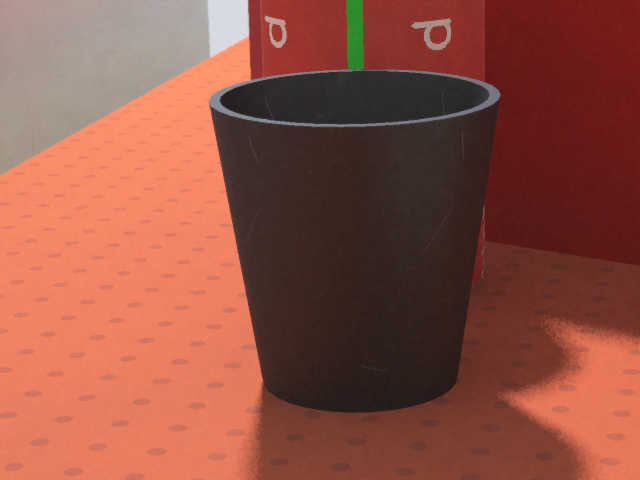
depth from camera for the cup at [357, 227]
18.0 inches

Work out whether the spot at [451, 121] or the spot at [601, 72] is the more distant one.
The spot at [601, 72]

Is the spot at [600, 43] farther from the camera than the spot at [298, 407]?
Yes

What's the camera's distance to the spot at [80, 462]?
17.8 inches

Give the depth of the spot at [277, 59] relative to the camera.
21.9 inches

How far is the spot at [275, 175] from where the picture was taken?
18.1 inches

